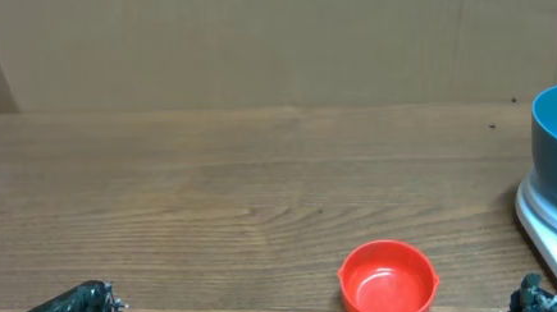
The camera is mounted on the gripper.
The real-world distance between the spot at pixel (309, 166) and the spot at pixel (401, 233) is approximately 0.144 m.
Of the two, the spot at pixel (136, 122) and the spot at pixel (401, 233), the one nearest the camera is the spot at pixel (401, 233).
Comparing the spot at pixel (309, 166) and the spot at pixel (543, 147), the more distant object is the spot at pixel (309, 166).
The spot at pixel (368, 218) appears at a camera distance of 0.376 m.
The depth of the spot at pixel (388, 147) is 0.487 m.
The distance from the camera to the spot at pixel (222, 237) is 0.375 m.
